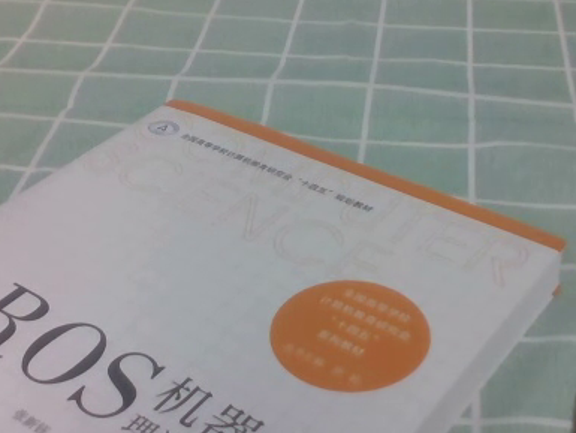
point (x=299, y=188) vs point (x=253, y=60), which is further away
point (x=253, y=60)
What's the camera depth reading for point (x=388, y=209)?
around 332 millimetres
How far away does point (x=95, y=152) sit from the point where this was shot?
around 367 millimetres
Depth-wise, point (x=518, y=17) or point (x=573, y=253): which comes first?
point (x=573, y=253)
